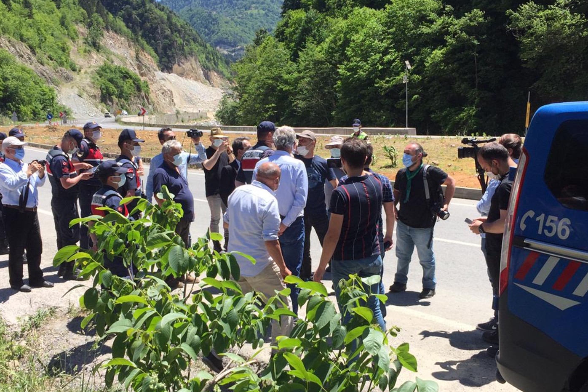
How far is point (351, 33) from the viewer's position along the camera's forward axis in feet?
169

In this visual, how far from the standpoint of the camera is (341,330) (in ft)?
7.26

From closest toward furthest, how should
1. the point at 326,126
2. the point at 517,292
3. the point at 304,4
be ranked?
the point at 517,292 → the point at 326,126 → the point at 304,4

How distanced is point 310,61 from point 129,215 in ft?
170

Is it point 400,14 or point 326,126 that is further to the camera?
point 326,126

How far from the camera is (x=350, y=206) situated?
447 centimetres

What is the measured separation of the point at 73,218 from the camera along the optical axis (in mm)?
8038

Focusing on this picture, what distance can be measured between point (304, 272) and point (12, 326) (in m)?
3.33

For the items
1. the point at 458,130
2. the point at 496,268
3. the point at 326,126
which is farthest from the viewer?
the point at 326,126

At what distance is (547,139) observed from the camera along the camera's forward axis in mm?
3342

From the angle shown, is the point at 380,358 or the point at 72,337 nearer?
the point at 380,358

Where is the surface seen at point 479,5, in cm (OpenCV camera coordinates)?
(1379, -1410, 4296)

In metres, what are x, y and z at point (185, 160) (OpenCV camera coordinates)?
(-1.56, -0.51, 8.24)

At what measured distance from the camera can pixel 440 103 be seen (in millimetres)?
42141

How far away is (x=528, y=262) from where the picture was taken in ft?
10.9

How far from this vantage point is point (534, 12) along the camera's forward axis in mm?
38222

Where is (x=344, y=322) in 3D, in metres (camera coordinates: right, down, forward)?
(0.26, 0.65, 2.92)

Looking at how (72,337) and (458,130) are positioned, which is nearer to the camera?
(72,337)

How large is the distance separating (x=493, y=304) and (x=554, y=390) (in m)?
2.10

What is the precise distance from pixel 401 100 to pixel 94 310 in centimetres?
4399

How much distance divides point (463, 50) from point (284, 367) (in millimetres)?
43319

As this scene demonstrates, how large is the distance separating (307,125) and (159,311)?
51973mm

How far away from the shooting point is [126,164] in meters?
6.33
